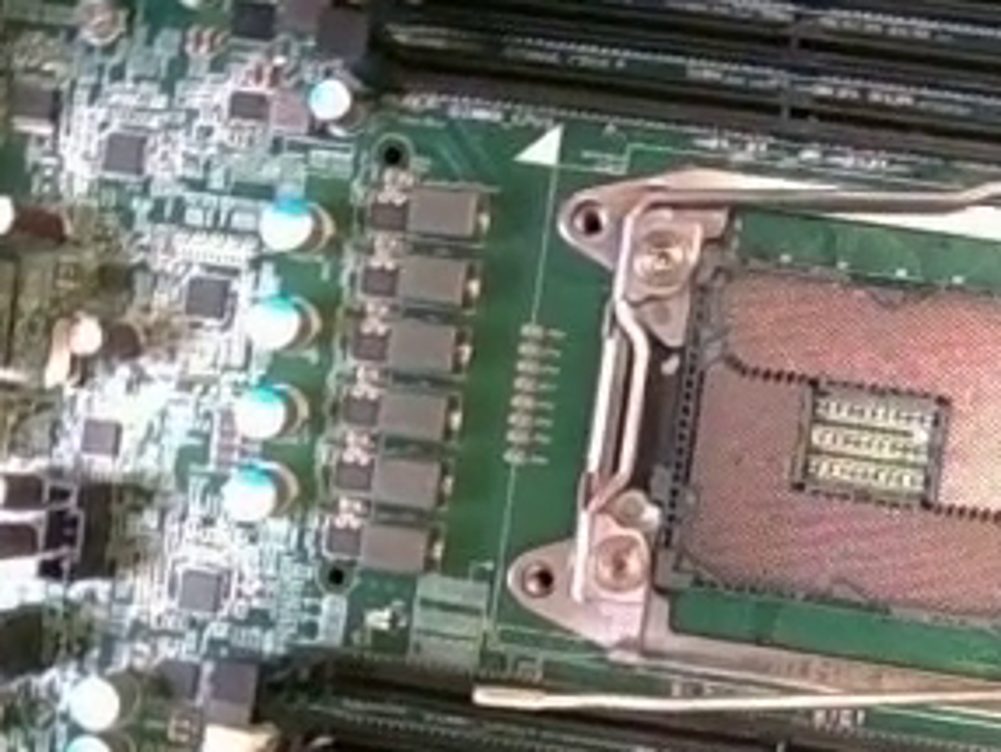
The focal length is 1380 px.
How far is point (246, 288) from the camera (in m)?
0.218
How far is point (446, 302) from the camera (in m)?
0.209
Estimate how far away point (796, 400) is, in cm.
20.9
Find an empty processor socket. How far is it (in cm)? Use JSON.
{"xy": [862, 449], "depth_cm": 21.0}
